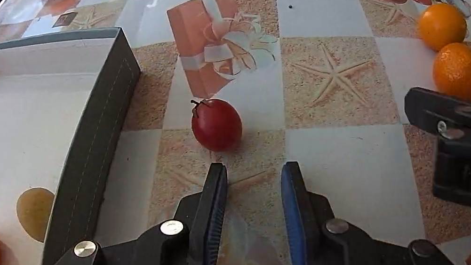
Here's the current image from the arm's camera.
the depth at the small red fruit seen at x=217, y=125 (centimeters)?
12cm
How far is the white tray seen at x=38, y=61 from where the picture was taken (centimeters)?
17cm
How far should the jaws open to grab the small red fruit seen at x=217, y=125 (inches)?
1in
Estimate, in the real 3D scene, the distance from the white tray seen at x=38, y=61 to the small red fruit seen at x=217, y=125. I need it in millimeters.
153mm
